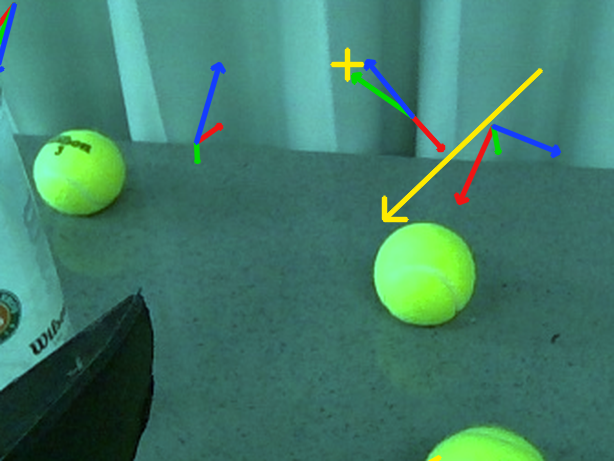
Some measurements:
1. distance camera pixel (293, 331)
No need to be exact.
0.50 m
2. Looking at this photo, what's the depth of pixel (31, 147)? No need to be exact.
0.73 m
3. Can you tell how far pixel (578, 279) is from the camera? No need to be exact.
0.53 m
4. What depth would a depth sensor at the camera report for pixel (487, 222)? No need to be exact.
0.59 m
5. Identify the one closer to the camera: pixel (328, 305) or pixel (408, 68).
Pixel (328, 305)
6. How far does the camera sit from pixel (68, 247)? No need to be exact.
0.60 m
